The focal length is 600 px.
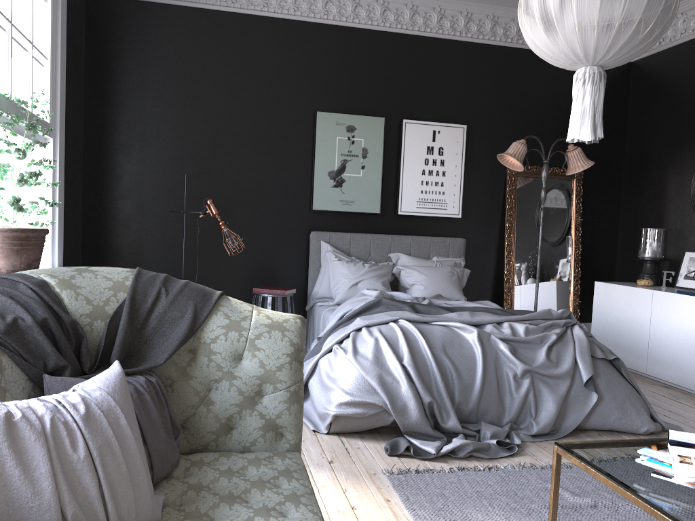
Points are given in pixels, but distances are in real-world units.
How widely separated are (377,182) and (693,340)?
3445mm

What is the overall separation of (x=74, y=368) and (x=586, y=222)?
260 inches

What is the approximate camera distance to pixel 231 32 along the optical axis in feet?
20.5

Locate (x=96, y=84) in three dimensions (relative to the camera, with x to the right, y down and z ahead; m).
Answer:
(-2.51, -1.88, 6.00)

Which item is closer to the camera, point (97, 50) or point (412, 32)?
point (97, 50)

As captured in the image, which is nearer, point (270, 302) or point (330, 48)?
point (270, 302)

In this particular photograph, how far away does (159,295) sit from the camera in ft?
7.84

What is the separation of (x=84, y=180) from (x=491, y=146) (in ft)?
14.6

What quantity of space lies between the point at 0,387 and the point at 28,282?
48 cm

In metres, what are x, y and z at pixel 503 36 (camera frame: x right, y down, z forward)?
(1.78, -2.69, 6.85)

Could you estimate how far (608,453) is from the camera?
2189 millimetres

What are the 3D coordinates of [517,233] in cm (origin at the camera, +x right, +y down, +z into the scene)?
(199, -45, 703)

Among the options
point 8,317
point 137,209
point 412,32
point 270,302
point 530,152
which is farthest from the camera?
point 530,152

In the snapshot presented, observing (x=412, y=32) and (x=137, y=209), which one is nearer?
(x=137, y=209)

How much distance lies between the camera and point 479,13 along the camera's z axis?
6.75m

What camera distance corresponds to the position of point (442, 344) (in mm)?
4157

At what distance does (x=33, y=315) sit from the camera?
1.97m

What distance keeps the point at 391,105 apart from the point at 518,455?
13.9 feet

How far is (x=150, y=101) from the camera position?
612 centimetres

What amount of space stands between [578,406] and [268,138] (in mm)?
4076

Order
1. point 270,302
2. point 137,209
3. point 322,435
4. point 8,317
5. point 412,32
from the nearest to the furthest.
point 8,317 < point 322,435 < point 270,302 < point 137,209 < point 412,32

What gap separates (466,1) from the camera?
6.65 metres

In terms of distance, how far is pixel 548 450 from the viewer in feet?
12.5
